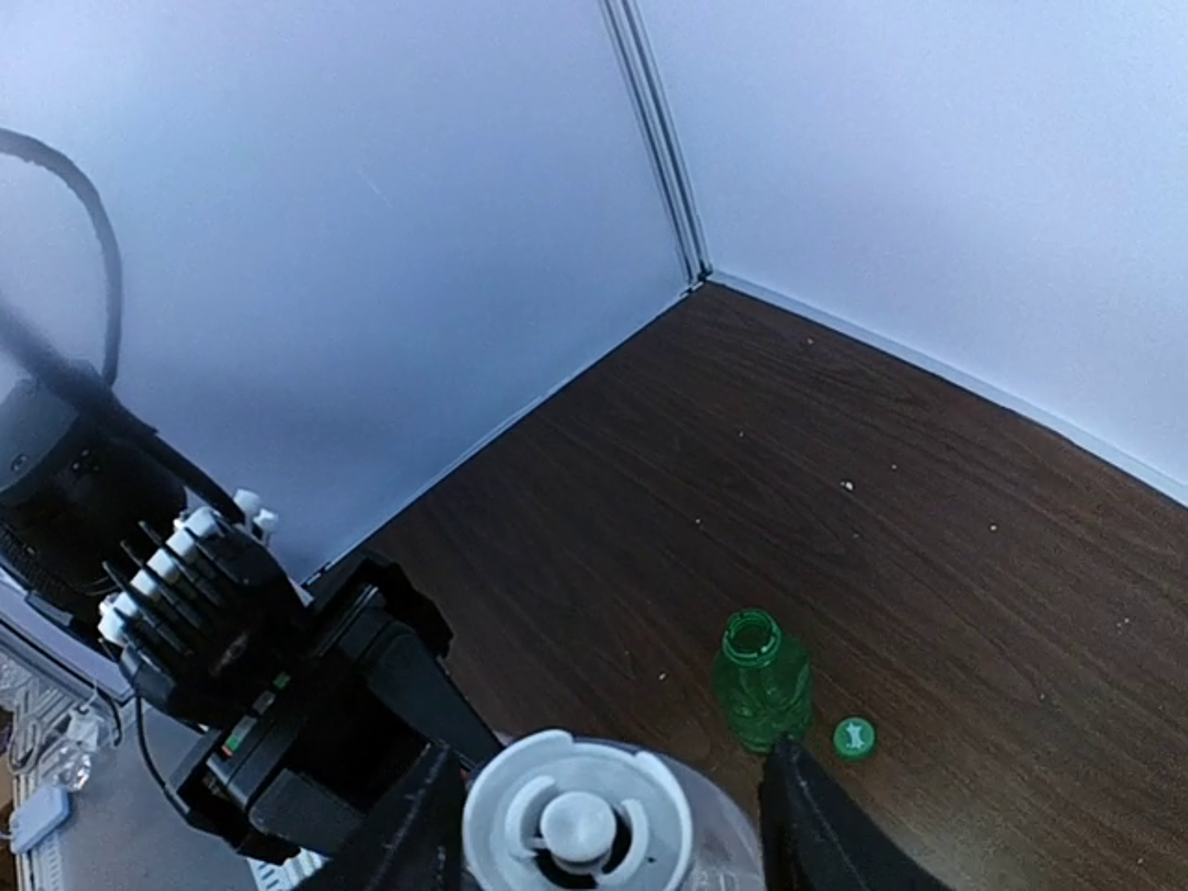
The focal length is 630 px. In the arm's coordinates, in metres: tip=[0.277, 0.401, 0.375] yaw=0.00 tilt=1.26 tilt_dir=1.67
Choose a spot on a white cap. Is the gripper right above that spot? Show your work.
White cap: pixel (591, 812)
Spot straight below the gripper: (612, 778)
Error right in the image ≈ 0.003 m
Error up in the image ≈ -0.011 m
Image right, in the arm's axes = (cos(yaw), sin(yaw)) = (cos(0.00), sin(0.00)) = (1.000, 0.000)
Image up, in the arm's axes = (-sin(yaw), cos(yaw)) = (0.000, 1.000)
Move = error right × image right + error up × image up = 0.003 × (1.000, 0.000) + (-0.011) × (0.000, 1.000) = (0.003, -0.011) m
New position = tip + move = (0.277, 0.401) + (0.003, -0.011) = (0.280, 0.390) m
Length of the move = √(0.003² + (-0.011)²) = 0.011 m
Lined up (within 0.02 m)? 0.011 < 0.02, so yes
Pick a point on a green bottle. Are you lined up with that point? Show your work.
Green bottle: pixel (761, 667)
Spot straight below the gripper: (612, 778)
Error right in the image ≈ 0.016 m
Error up in the image ≈ 0.119 m
Image right, in the arm's axes = (cos(yaw), sin(yaw)) = (cos(0.00), sin(0.00)) = (1.000, 0.000)
Image up, in the arm's axes = (-sin(yaw), cos(yaw)) = (0.000, 1.000)
Move = error right × image right + error up × image up = 0.016 × (1.000, 0.000) + 0.119 × (0.000, 1.000) = (0.016, 0.119) m
New position = tip + move = (0.277, 0.401) + (0.016, 0.119) = (0.293, 0.520) m
Length of the move = √(0.016² + 0.119²) = 0.120 m
Lined up (within 0.02 m)? 0.120 ≥ 0.02, so no
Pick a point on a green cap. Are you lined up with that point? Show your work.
Green cap: pixel (856, 737)
Spot straight below the gripper: (612, 778)
Error right in the image ≈ 0.069 m
Error up in the image ≈ 0.109 m
Image right, in the arm's axes = (cos(yaw), sin(yaw)) = (cos(0.00), sin(0.00)) = (1.000, 0.000)
Image up, in the arm's axes = (-sin(yaw), cos(yaw)) = (0.000, 1.000)
Move = error right × image right + error up × image up = 0.069 × (1.000, 0.000) + 0.109 × (0.000, 1.000) = (0.069, 0.109) m
New position = tip + move = (0.277, 0.401) + (0.069, 0.109) = (0.346, 0.510) m
Length of the move = √(0.069² + 0.109²) = 0.129 m
Lined up (within 0.02 m)? 0.129 ≥ 0.02, so no
